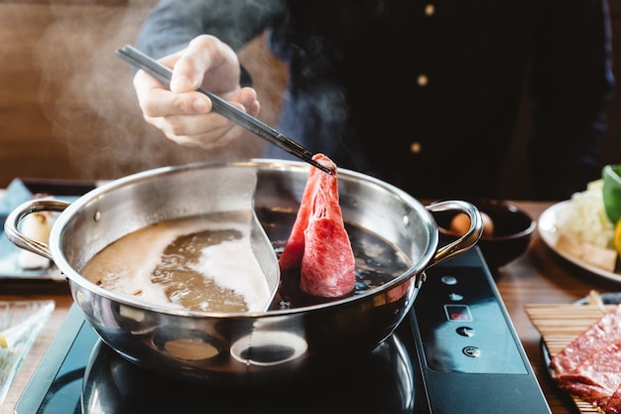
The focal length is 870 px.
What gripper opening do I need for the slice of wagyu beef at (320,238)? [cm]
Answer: 5.1 centimetres.
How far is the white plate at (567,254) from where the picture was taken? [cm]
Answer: 91.5 centimetres.
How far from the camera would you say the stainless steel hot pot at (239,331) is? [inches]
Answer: 23.9 inches.
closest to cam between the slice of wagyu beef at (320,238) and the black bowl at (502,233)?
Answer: The slice of wagyu beef.
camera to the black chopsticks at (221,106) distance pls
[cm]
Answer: 77.5 centimetres.
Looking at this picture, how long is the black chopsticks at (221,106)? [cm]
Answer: 21.7 centimetres.
